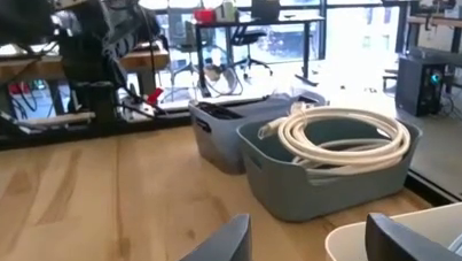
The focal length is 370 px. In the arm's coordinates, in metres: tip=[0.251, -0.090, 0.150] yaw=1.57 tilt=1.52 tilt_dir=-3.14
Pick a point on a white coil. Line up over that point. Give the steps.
White coil: pixel (342, 138)
Going straight down, the gripper lands: below the picture
Gap right in the picture ≈ 0.064 m
Gap up in the picture ≈ 0.382 m
Picture right, in the arm's axes = (cos(yaw), sin(yaw)) = (cos(1.57), sin(1.57)) = (0.001, 1.000)
Picture up, in the arm's axes = (-sin(yaw), cos(yaw)) = (-1.000, 0.001)
Move = gap right * picture right + gap up * picture up = 0.064 * (0.001, 1.000) + 0.382 * (-1.000, 0.001) = (-0.382, 0.064) m
New position = tip + move = (0.251, -0.090) + (-0.382, 0.064) = (-0.131, -0.026) m
Length of the move = sqrt((-0.382)^2 + 0.064^2) = 0.387 m
Lined up already (within 0.02 m)? 0.387 >= 0.02, so no
